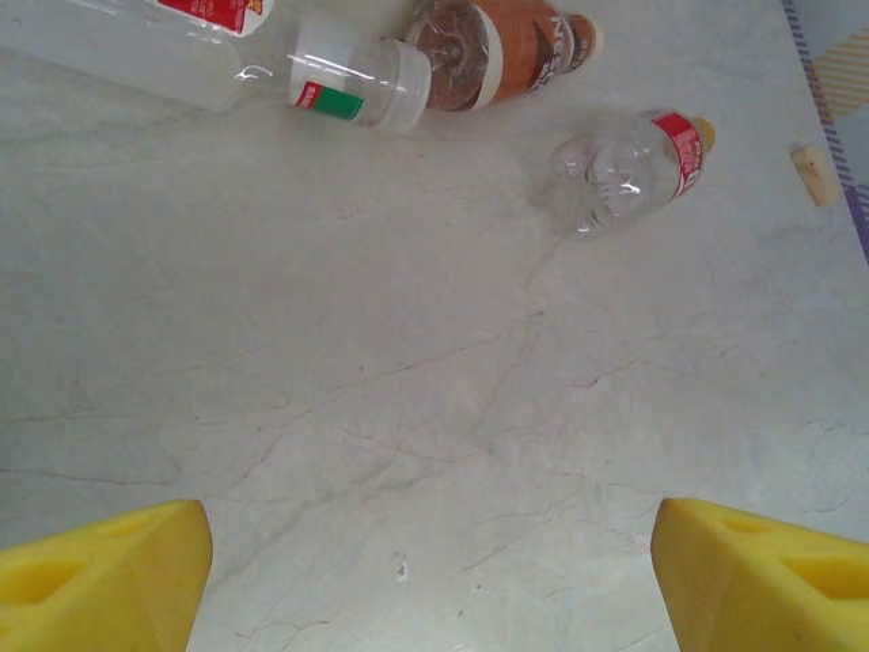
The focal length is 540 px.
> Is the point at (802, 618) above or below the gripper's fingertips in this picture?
below
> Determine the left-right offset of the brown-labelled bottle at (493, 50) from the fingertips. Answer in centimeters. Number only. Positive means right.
3.2
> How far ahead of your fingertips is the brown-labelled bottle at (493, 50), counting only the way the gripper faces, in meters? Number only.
0.221
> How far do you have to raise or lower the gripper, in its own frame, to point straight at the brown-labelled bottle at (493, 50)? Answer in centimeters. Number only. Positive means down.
-8.0
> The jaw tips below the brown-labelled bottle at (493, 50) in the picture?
yes
